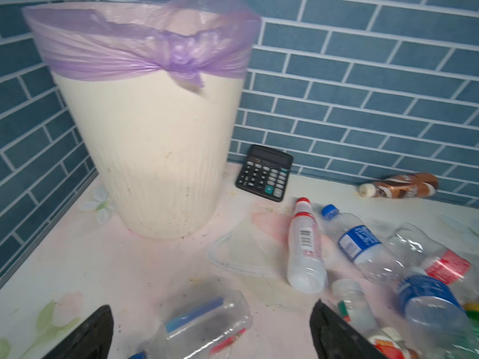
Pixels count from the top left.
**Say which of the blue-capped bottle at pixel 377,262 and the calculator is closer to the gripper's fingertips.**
Between the blue-capped bottle at pixel 377,262 and the calculator, the end effector is closest to the blue-capped bottle.

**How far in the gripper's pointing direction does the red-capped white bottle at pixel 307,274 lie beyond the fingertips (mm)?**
The forward offset of the red-capped white bottle at pixel 307,274 from the gripper's fingertips along the gripper's axis is 161 mm.

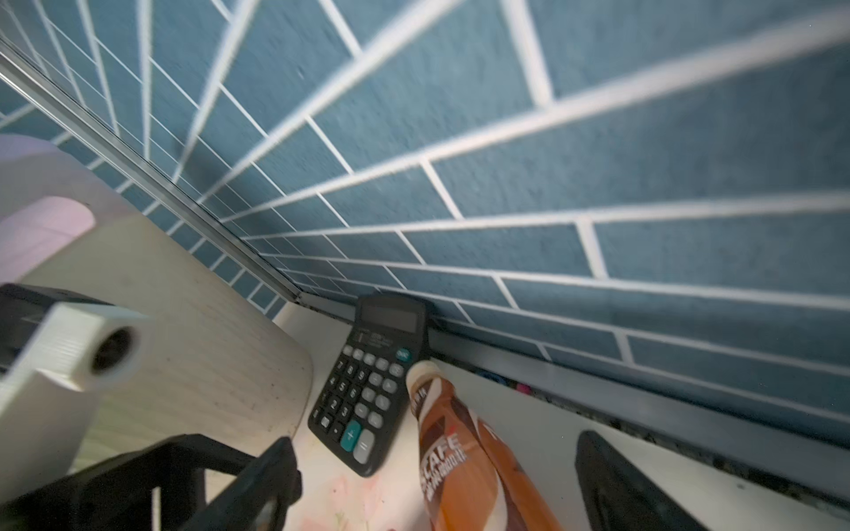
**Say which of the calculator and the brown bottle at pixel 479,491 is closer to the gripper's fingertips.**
Between the calculator and the brown bottle, the end effector is closest to the brown bottle.

